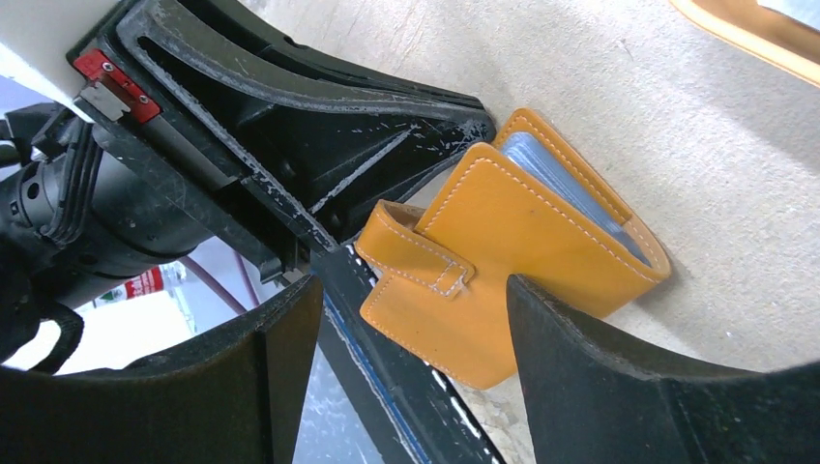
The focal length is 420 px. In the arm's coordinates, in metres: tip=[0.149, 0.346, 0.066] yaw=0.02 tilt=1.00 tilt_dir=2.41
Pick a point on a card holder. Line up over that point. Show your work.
Card holder: pixel (499, 227)
Spot straight below the gripper: (418, 279)
Offset right in the image ≈ 0.023 m
Offset up in the image ≈ 0.022 m
Image right, in the arm's axes = (cos(yaw), sin(yaw)) = (cos(0.02), sin(0.02)) = (1.000, 0.020)
Image up, in the arm's axes = (-sin(yaw), cos(yaw)) = (-0.020, 1.000)
Move = offset right × image right + offset up × image up = 0.023 × (1.000, 0.020) + 0.022 × (-0.020, 1.000) = (0.023, 0.022) m
Goal = tip + move = (0.149, 0.346) + (0.023, 0.022) = (0.172, 0.368) m
Length of the move = √(0.023² + 0.022²) = 0.032 m
Lined up to begin with (within 0.02 m)? 0.032 ≥ 0.02, so no
